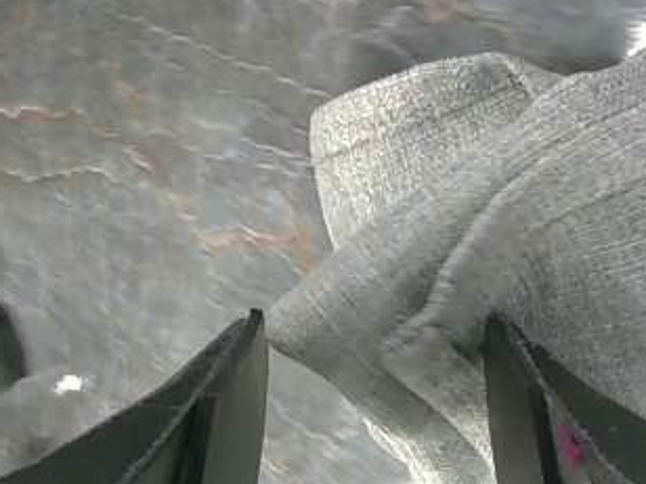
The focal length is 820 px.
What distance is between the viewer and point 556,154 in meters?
0.14

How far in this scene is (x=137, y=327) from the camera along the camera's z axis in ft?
0.87

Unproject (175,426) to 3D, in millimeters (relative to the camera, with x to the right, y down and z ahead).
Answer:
(-17, 21, 97)

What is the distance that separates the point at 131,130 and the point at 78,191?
36 mm

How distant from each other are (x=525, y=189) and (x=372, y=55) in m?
0.06

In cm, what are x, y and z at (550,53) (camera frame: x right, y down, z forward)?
(4.6, -3.8, 16.0)

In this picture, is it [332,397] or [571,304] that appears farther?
[332,397]

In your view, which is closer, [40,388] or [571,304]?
[571,304]

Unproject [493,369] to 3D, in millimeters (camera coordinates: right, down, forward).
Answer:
(28, 21, 131)

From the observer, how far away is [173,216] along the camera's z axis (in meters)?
0.24

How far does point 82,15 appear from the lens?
0.26m

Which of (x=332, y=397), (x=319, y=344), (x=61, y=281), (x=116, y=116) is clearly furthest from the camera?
(x=61, y=281)

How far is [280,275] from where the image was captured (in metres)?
0.22

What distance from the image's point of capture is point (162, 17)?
23.2cm

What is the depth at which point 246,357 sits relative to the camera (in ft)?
0.42

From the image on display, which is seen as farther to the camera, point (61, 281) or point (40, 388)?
point (40, 388)

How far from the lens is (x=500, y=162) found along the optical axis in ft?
0.47

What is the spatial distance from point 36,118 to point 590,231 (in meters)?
0.20

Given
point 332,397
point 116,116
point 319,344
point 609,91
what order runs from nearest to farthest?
point 609,91 < point 319,344 < point 332,397 < point 116,116

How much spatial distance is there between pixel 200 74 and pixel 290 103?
0.03 meters

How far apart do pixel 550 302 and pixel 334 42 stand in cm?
8.6

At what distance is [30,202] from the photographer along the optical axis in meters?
0.29
